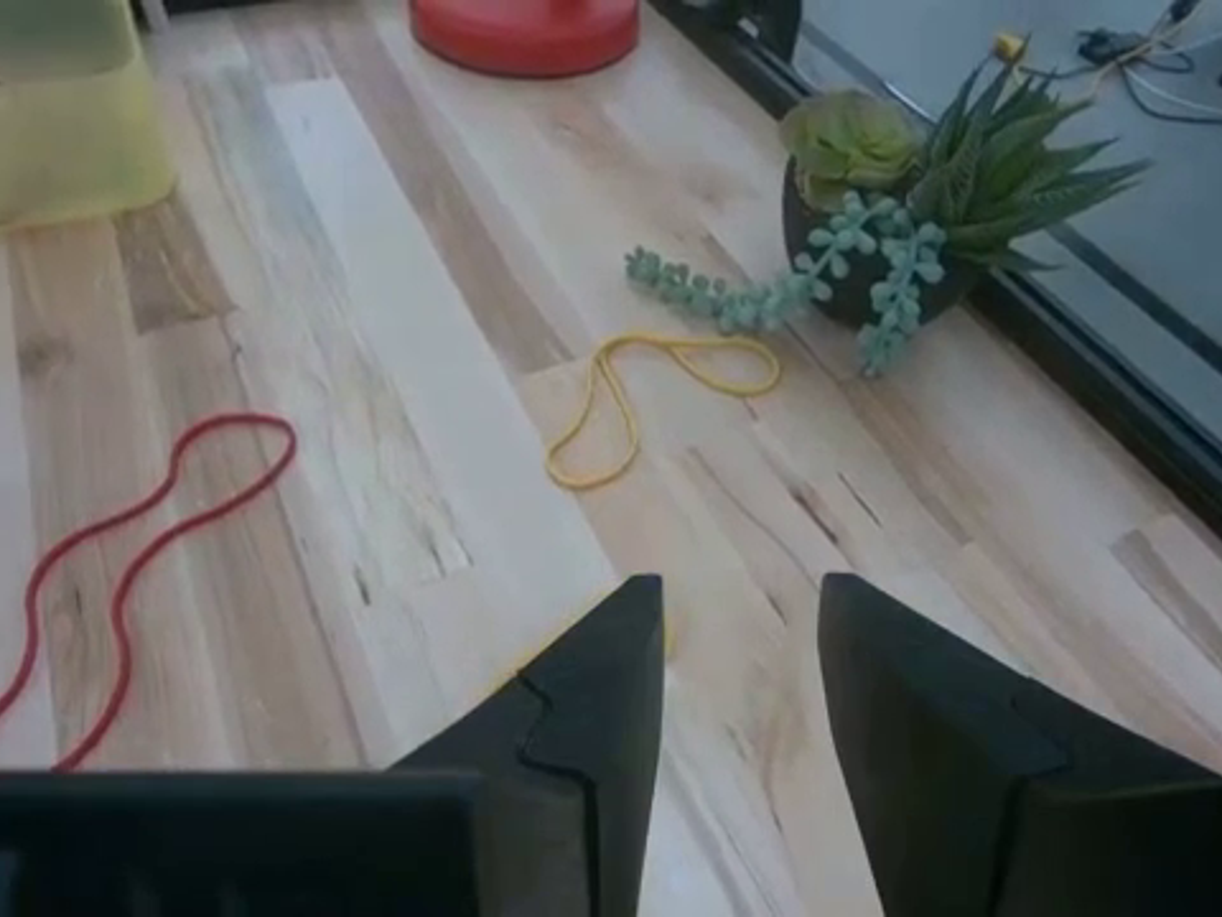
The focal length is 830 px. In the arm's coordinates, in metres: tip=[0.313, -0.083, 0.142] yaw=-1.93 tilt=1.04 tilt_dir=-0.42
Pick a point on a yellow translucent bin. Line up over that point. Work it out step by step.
Yellow translucent bin: pixel (3, 115)
Going straight down, the gripper lands at: (642, 884)
Offset right in the image: about -0.273 m
Offset up in the image: about 0.266 m
Image right, in the arm's axes = (cos(yaw), sin(yaw)) = (cos(-1.93), sin(-1.93)) = (-0.352, -0.936)
Image up, in the arm's axes = (-sin(yaw), cos(yaw)) = (0.936, -0.352)
Move = offset right * image right + offset up * image up = -0.273 * (-0.352, -0.936) + 0.266 * (0.936, -0.352) = (0.345, 0.162) m
Goal = tip + move = (0.313, -0.083) + (0.345, 0.162) = (0.658, 0.079) m
Distance to move = sqrt(0.345^2 + 0.162^2) = 0.381 m
Lined up to begin with (within 0.02 m)? 0.381 >= 0.02, so no
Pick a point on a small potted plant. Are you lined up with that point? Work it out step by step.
Small potted plant: pixel (912, 202)
Going straight down, the gripper lands at: (642, 884)
Offset right in the image: about 0.093 m
Offset up in the image: about 0.229 m
Image right, in the arm's axes = (cos(yaw), sin(yaw)) = (cos(-1.93), sin(-1.93)) = (-0.352, -0.936)
Image up, in the arm's axes = (-sin(yaw), cos(yaw)) = (0.936, -0.352)
Move = offset right * image right + offset up * image up = 0.093 * (-0.352, -0.936) + 0.229 * (0.936, -0.352) = (0.182, -0.168) m
Goal = tip + move = (0.313, -0.083) + (0.182, -0.168) = (0.495, -0.251) m
Distance to move = sqrt(0.182^2 + (-0.168)^2) = 0.248 m
Lined up (within 0.02 m)? 0.248 >= 0.02, so no
